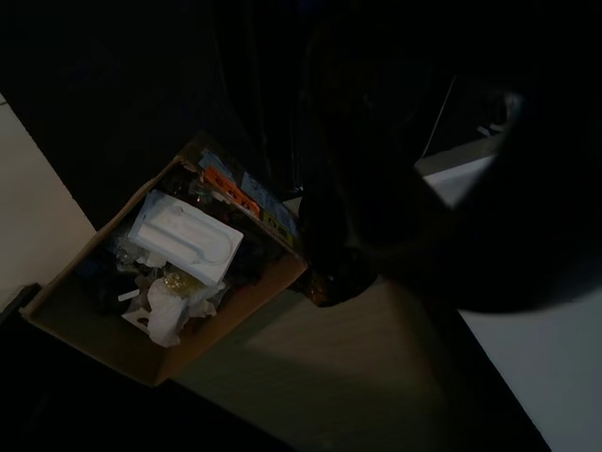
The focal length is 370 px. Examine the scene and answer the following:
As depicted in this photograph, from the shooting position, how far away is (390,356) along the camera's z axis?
0.93m

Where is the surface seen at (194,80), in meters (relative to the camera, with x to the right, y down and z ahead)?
(-0.178, -0.247, 0.614)

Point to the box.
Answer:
(95,339)

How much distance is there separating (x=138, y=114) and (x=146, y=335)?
43.9cm

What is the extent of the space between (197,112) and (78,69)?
0.19 metres

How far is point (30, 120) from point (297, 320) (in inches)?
25.01

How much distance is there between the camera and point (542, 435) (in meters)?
0.27

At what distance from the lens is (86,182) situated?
2.229 ft

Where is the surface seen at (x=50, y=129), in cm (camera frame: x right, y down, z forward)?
(-43.0, -17.3, 63.4)

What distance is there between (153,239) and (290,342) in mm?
436

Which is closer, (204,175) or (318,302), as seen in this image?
(204,175)

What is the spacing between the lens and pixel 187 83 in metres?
0.61

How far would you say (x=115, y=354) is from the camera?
70.2cm

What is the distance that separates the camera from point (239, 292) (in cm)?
72.1

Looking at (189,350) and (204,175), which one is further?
(189,350)

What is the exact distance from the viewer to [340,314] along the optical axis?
2.802 ft

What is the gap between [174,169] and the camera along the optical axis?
0.59 meters
